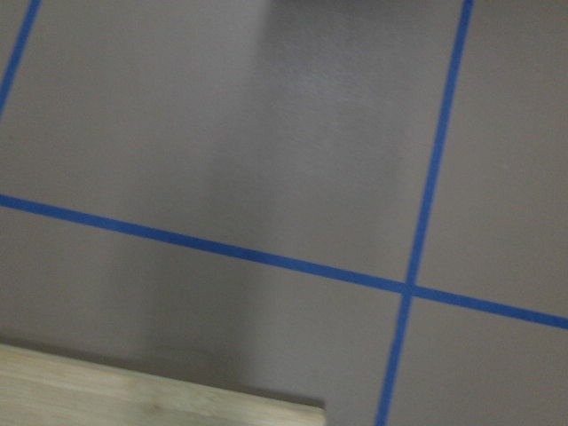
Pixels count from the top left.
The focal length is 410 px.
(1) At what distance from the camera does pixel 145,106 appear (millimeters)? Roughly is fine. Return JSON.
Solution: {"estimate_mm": 377}
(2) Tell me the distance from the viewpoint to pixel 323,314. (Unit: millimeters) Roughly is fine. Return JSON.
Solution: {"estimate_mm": 361}
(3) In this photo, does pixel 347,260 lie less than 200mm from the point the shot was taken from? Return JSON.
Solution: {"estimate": false}
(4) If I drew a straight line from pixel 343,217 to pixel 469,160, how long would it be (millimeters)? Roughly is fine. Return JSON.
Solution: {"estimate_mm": 129}
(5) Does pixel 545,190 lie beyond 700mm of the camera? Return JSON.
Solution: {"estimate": false}
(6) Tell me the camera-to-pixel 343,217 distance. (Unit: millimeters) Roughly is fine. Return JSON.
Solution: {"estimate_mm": 371}
